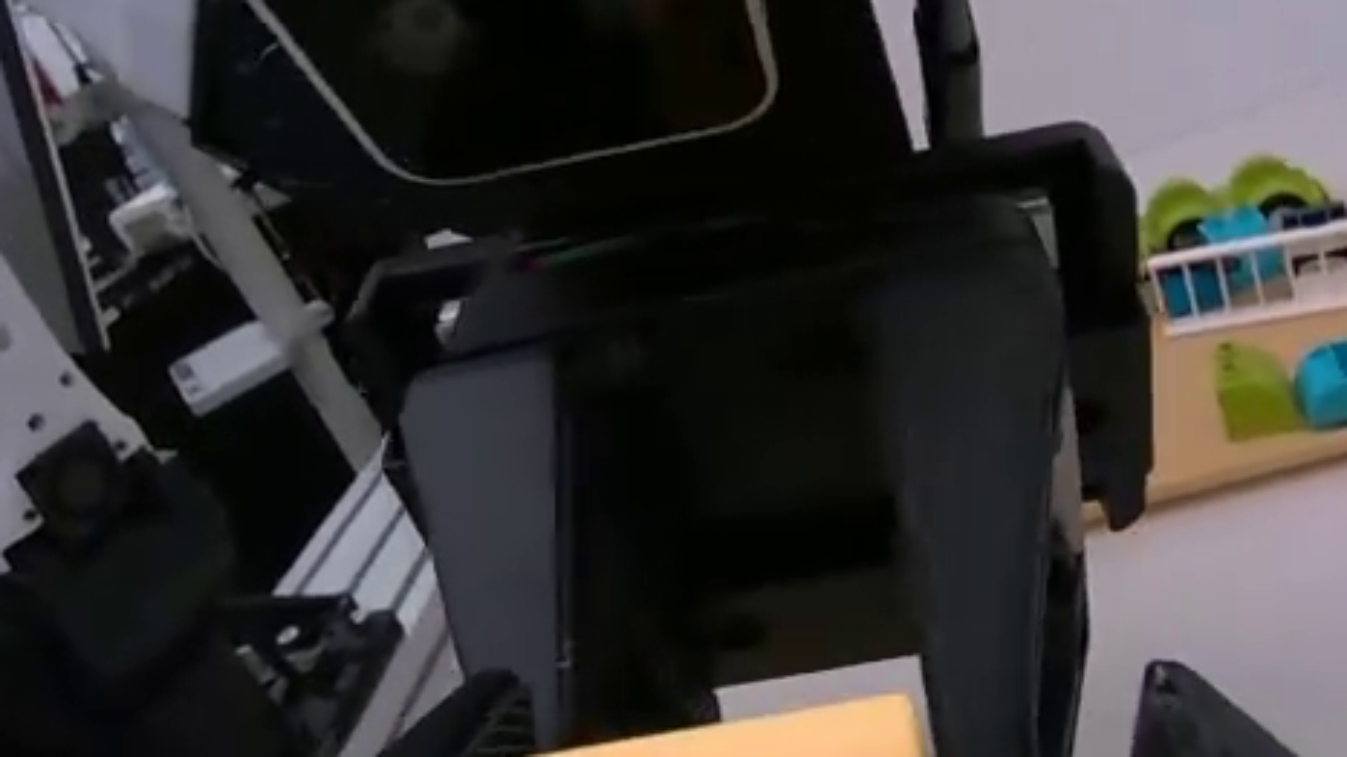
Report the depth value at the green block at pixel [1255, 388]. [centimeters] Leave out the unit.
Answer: 48.1
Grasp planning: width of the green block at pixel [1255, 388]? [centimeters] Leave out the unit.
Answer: 3.3
